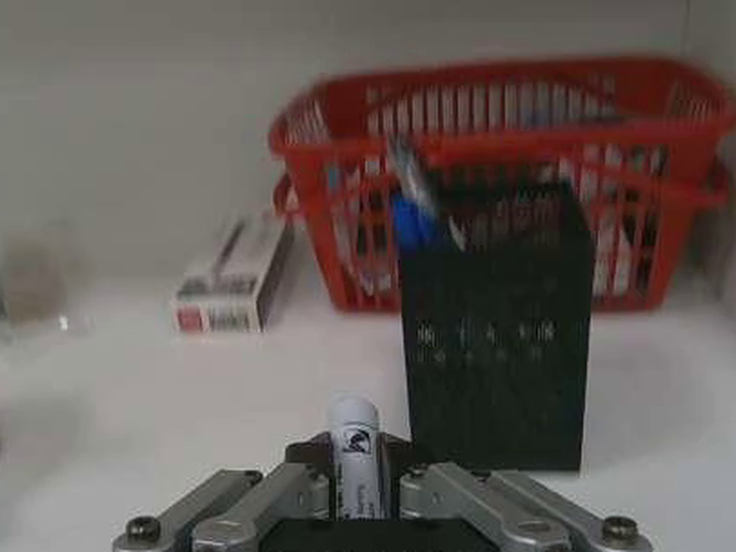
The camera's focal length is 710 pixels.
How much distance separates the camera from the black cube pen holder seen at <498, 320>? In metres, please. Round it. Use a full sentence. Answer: The black cube pen holder seen at <498, 320> has a depth from the camera of 0.27 m.
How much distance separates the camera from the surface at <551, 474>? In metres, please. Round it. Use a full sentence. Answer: The surface at <551, 474> has a depth from the camera of 0.30 m.
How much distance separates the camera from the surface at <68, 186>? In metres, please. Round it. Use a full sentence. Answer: The surface at <68, 186> has a depth from the camera of 0.59 m.
